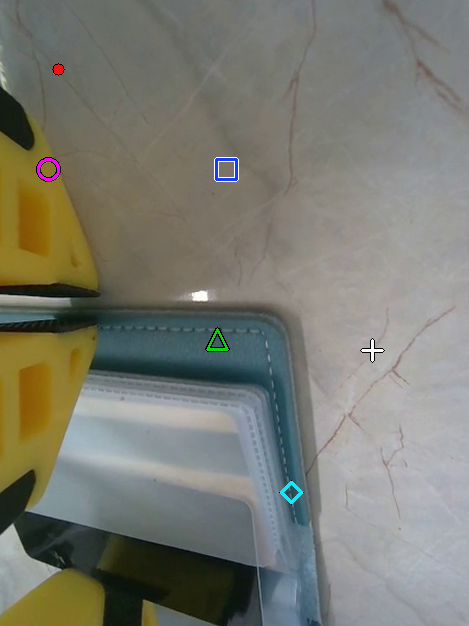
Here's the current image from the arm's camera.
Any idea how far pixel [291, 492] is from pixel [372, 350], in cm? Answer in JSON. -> {"estimate_cm": 4.6}
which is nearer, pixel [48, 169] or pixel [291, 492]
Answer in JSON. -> {"estimate": "pixel [48, 169]"}
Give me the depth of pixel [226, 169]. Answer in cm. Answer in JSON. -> {"estimate_cm": 6.8}
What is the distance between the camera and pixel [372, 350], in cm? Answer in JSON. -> {"estimate_cm": 7.5}
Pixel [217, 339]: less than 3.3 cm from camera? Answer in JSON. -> {"estimate": false}
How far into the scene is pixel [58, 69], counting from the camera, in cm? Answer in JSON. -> {"estimate_cm": 6.9}
